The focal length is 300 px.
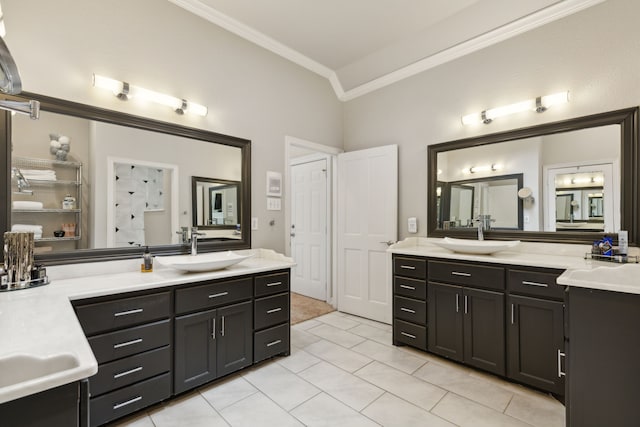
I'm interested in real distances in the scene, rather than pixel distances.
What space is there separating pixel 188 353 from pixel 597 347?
2.32 meters

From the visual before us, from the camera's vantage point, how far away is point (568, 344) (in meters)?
1.54

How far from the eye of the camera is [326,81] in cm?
386

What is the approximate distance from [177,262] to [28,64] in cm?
155

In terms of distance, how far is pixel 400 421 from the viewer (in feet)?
6.04

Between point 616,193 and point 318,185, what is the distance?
308cm

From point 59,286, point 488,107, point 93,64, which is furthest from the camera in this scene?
point 488,107

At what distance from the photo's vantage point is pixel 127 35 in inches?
90.1

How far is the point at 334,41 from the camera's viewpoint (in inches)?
125

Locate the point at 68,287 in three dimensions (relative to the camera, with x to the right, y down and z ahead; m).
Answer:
(-1.45, 0.43, 1.76)

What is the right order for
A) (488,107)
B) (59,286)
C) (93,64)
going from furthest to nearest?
1. (488,107)
2. (93,64)
3. (59,286)

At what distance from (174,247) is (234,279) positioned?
0.63 m

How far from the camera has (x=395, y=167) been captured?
343 centimetres

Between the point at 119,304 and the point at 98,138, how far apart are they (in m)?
1.22

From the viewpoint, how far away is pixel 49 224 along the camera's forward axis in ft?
6.49

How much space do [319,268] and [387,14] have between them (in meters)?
3.11

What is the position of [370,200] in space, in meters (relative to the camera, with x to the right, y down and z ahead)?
(0.60, -0.16, 3.63)

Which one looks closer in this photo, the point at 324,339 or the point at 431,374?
the point at 431,374

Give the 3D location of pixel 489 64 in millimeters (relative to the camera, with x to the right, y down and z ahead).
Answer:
(1589, -1396, 2850)

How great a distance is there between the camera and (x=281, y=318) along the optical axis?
2643 mm

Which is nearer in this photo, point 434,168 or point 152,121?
point 152,121

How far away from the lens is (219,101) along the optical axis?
2.82 m
